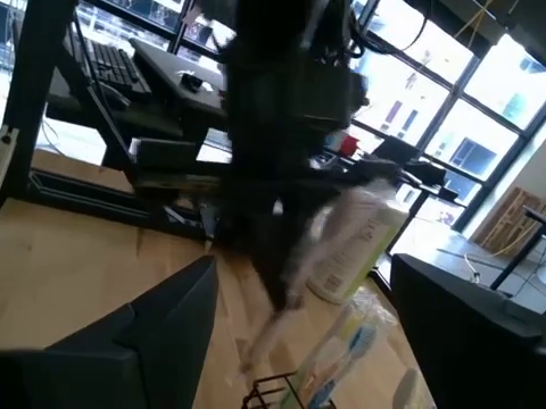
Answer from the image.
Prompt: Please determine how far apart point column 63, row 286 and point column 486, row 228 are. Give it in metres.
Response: roughly 5.45 metres

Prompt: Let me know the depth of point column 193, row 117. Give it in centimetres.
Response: Estimated at 94 centimetres.

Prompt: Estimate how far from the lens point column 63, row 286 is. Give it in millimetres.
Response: Maybe 437 millimetres.

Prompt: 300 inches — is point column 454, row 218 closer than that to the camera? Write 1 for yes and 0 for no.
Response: 1

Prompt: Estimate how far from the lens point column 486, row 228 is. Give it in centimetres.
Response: I'd estimate 490 centimetres.

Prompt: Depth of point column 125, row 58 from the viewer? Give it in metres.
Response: Looks like 1.15 metres.

